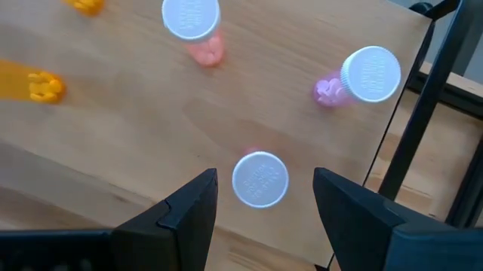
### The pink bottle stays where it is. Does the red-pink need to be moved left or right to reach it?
Right.

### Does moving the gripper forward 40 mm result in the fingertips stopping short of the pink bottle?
No.

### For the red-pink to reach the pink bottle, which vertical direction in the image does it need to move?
Down.

